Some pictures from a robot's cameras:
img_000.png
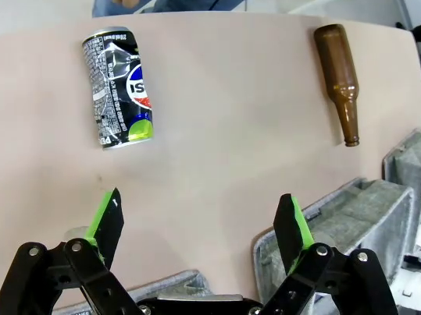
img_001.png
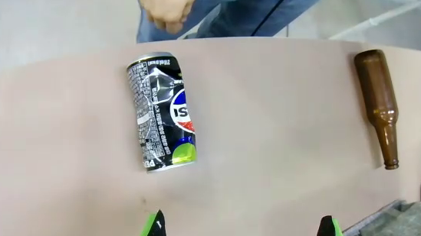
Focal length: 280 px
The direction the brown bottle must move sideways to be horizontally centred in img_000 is left.
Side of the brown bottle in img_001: right.
